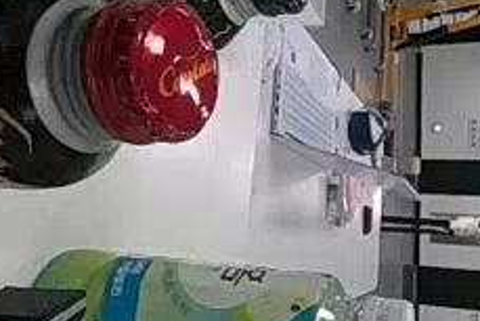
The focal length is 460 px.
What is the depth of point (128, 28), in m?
0.108
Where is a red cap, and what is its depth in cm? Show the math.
Position in the image: (149, 53)
Edge pixels: (150, 1), (150, 141)
Size in pixels = 141 - 1 = 140 px
Physical size: about 3.6 cm
Distance = focal length * physical size / size in pixels = 460 * 3.6 / 140 = 11.8 cm
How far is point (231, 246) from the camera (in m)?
0.419
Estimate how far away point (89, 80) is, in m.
0.109
